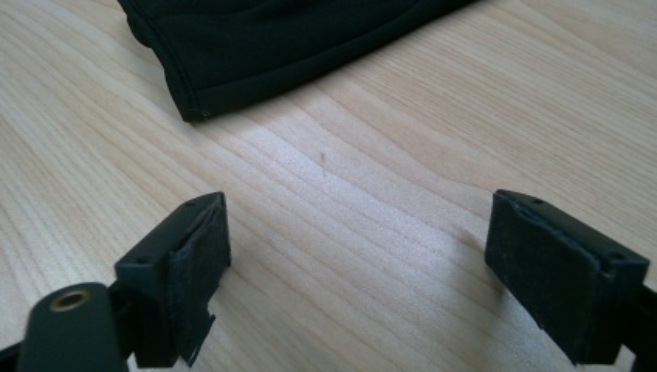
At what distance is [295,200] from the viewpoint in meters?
0.112

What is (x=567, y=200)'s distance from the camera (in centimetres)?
11.2

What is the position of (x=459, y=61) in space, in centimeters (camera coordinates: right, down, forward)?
(5.7, -5.4, 14.5)

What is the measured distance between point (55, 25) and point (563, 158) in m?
0.225

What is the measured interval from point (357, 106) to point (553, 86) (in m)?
0.082

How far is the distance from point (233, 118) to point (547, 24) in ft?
0.494

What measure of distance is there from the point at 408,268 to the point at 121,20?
0.556 feet

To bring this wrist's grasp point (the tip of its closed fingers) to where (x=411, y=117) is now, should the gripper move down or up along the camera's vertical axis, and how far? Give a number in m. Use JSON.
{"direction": "up", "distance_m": 0.033}

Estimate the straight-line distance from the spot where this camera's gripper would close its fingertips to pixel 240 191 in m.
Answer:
0.039

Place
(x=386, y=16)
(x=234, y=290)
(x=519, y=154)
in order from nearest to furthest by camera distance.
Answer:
(x=234, y=290) → (x=519, y=154) → (x=386, y=16)

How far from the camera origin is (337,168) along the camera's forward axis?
0.118m

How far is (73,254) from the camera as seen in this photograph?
0.340 ft

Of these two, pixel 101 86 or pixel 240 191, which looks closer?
pixel 240 191

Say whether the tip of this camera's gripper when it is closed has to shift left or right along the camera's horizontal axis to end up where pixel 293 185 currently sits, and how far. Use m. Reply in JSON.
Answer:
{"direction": "left", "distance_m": 0.021}

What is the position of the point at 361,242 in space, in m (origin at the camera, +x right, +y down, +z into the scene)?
(0.011, 0.018, 0.105)

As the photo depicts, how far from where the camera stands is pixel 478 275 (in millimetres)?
100

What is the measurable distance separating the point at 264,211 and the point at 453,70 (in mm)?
99

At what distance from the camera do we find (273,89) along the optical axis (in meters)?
0.131

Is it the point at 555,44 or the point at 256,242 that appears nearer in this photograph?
the point at 256,242

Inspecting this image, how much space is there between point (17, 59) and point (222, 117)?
9.9 centimetres

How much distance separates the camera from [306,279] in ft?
0.328

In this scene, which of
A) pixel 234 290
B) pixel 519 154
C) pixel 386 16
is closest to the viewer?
pixel 234 290

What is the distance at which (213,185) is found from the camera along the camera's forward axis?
11.5cm

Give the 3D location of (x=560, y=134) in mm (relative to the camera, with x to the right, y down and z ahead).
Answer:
(87, -19, 126)

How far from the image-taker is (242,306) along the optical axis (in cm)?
9.6

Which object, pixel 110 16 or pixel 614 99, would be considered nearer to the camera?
pixel 614 99

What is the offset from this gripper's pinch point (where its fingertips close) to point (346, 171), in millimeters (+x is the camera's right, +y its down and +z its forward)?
(-2, -12, 5)
